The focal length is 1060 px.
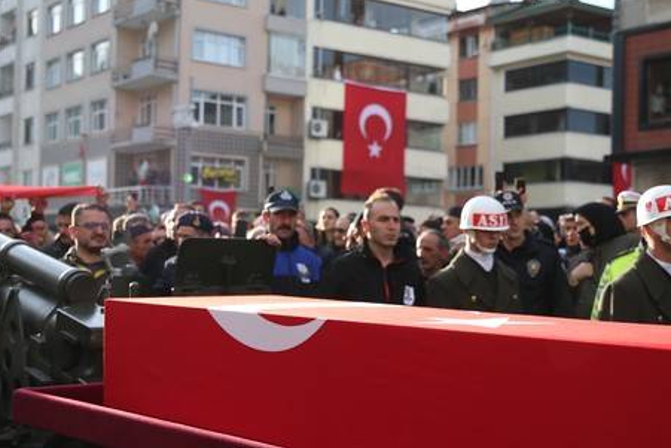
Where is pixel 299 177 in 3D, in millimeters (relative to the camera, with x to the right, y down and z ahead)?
(-1609, -2084, 48054)

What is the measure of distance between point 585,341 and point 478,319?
0.69 meters

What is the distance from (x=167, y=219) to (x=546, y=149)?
45.3 meters

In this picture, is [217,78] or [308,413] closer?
[308,413]

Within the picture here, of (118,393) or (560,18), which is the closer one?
(118,393)

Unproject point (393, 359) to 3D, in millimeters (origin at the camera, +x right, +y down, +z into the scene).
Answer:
(148, 345, 2688)

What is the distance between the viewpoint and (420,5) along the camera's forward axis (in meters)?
51.7

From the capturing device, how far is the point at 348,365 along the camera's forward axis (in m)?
2.81

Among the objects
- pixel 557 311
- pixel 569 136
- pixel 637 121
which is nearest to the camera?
pixel 557 311

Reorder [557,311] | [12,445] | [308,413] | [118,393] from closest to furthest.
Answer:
[308,413]
[118,393]
[12,445]
[557,311]

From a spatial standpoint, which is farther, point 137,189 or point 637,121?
point 137,189

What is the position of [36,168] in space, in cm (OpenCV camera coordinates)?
(-1535, -282, 5499)

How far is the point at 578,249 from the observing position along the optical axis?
34.9ft

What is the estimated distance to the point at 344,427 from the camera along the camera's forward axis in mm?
2809

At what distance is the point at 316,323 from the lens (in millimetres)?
2952

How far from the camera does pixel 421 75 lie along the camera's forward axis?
51787mm

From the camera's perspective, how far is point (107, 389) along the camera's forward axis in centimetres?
379

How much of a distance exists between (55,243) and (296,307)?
289 inches

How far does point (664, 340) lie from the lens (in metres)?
2.32

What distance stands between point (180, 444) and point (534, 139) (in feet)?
174

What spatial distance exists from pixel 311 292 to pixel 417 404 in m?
5.42

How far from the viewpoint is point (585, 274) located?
7.81 m

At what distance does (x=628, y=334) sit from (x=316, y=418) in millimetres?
893
